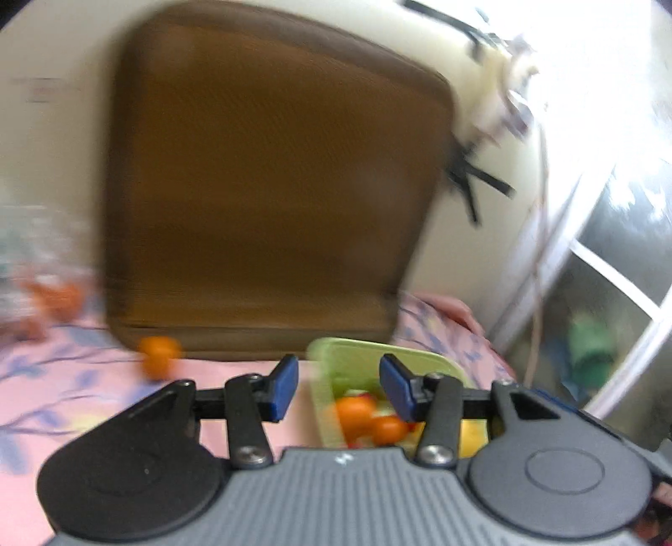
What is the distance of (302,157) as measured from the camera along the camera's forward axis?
27.7 centimetres

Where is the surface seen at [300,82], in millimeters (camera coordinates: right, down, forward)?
(-38, -183, 233)

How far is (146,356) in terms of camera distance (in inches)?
8.55

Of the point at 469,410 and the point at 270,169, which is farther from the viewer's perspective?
the point at 270,169

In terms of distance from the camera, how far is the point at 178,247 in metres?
0.278

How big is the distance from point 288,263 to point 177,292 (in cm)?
12.6

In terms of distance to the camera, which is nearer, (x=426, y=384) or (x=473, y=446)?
(x=426, y=384)

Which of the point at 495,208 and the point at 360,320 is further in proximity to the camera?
the point at 495,208

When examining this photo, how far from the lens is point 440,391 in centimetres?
9.2

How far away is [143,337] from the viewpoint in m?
0.251

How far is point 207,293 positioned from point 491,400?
0.299 metres

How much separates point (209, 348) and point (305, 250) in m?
0.145

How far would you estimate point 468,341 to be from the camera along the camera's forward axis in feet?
1.615

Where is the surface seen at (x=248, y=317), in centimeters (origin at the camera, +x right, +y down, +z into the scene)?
(-10.2, 3.2, 32.6)

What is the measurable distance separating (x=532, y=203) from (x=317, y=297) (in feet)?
1.441

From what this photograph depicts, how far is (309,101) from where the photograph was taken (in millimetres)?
247

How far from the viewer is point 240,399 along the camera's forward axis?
0.085 m
